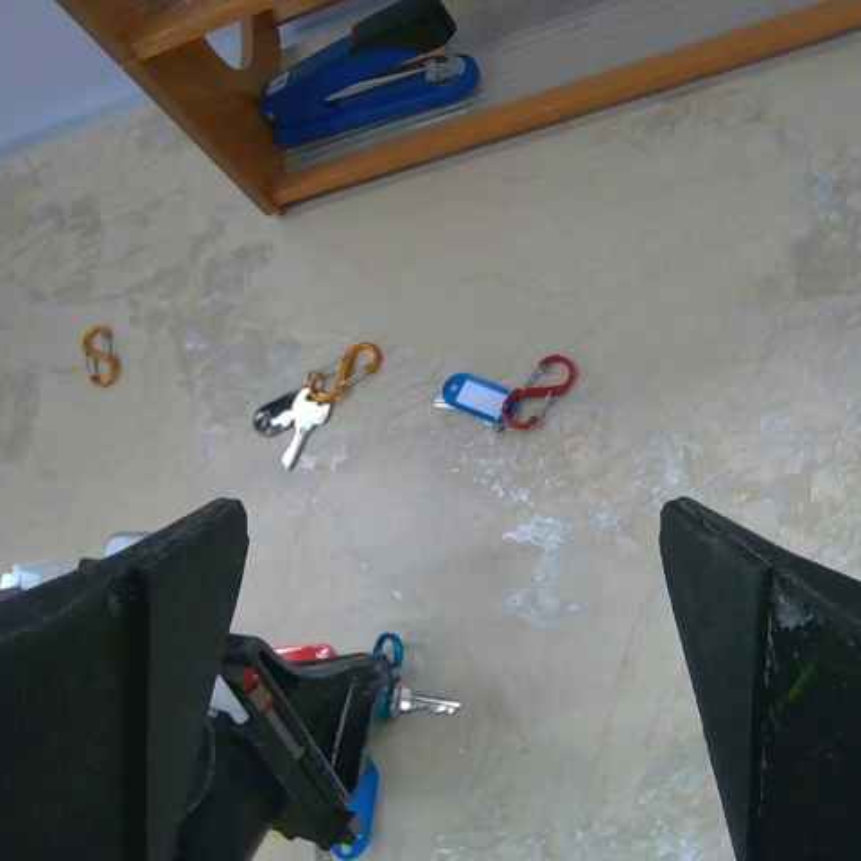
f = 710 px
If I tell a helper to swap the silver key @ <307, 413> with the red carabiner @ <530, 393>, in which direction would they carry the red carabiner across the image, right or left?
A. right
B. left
B
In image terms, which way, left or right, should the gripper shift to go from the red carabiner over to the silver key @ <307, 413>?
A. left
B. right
A
